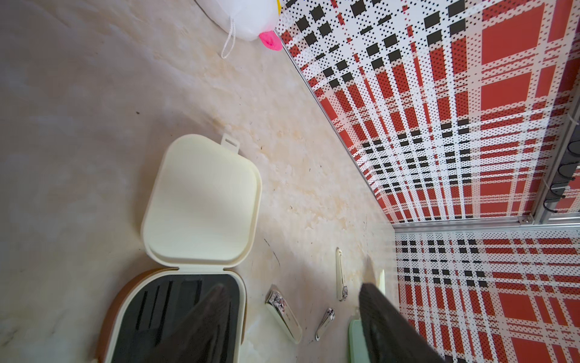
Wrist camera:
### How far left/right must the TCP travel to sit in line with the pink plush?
2.9cm to the left

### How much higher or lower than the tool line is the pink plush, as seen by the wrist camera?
12.3cm up

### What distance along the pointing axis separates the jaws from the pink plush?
24.8cm

